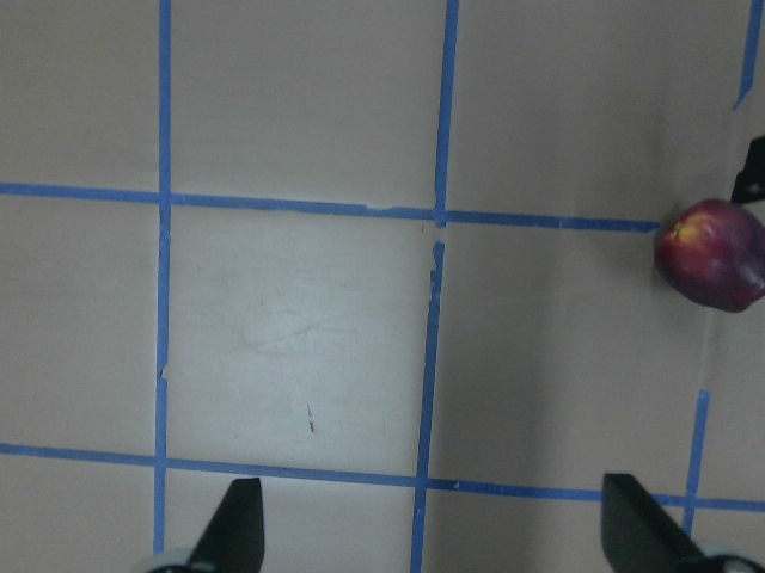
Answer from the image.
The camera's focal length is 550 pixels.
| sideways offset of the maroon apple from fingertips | 0.23 metres right |
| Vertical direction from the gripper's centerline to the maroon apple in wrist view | Up |
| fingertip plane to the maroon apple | 0.27 metres |
